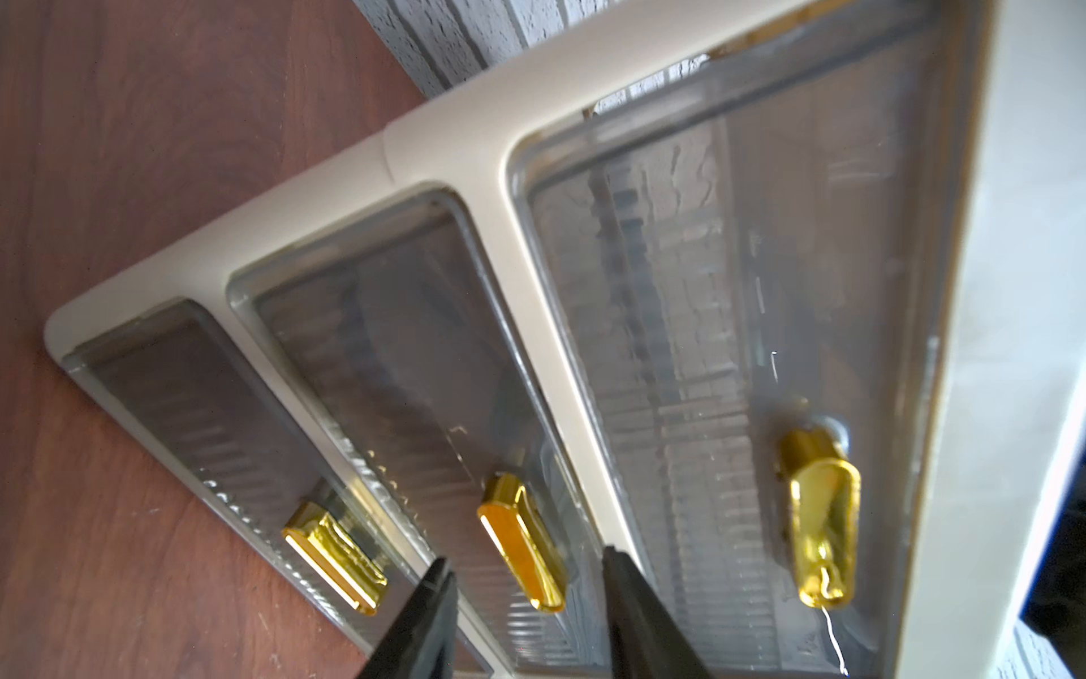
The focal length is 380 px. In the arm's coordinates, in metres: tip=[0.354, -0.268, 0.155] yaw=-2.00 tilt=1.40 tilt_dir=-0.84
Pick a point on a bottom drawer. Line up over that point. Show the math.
Bottom drawer: pixel (193, 400)
Where the gripper would land: (189, 596)
Gap right in the image: about -0.048 m
Gap up in the image: about 0.041 m
Image right, in the arm's axes = (cos(yaw), sin(yaw)) = (cos(-2.00), sin(-2.00)) = (-0.416, -0.909)
Image up, in the arm's axes = (-sin(yaw), cos(yaw)) = (0.909, -0.416)
Move = gap right * image right + gap up * image up = -0.048 * (-0.416, -0.909) + 0.041 * (0.909, -0.416) = (0.057, 0.027) m
New position = tip + move = (0.354, -0.268) + (0.057, 0.027) = (0.411, -0.241) m
Distance to move = sqrt(0.057^2 + 0.027^2) = 0.063 m
Already lined up (within 0.02 m)? 0.063 >= 0.02, so no
